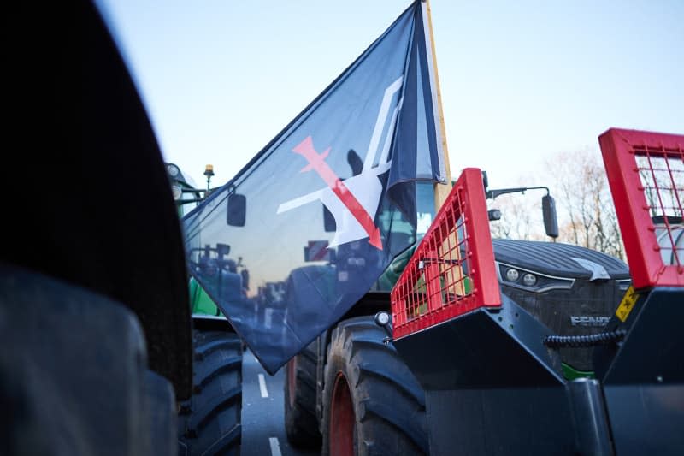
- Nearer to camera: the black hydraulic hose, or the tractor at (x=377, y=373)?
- The black hydraulic hose.
